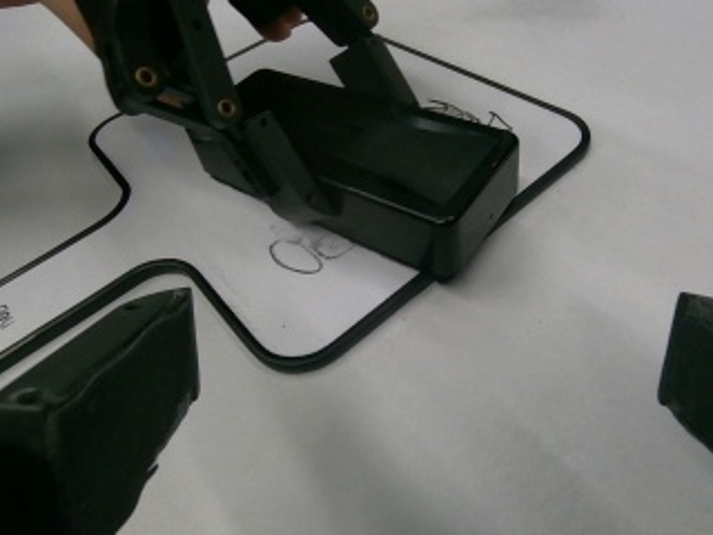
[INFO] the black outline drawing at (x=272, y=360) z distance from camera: 15.5 centimeters
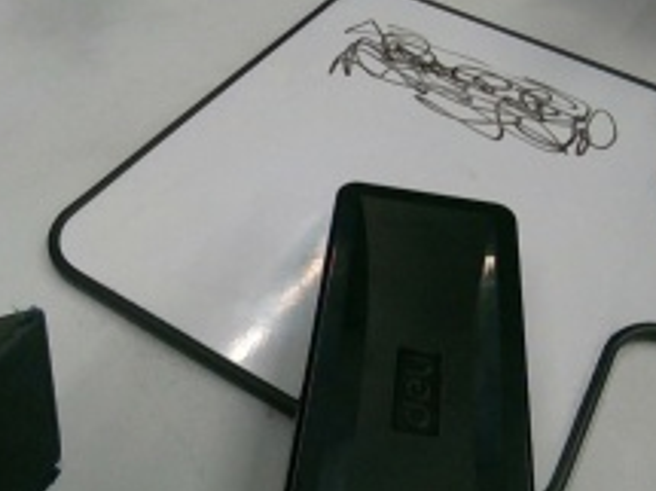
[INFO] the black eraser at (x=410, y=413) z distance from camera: 13.8 centimeters
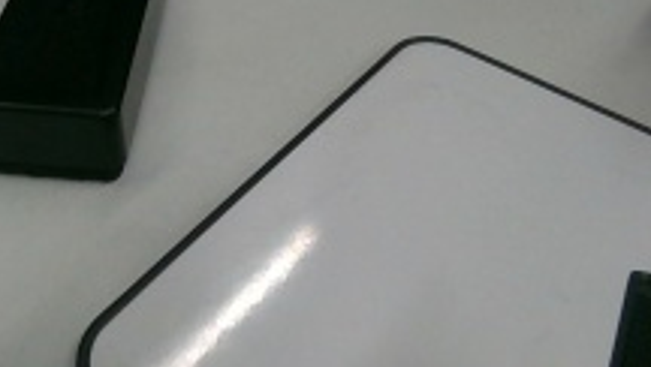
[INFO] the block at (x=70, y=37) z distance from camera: 21.5 centimeters
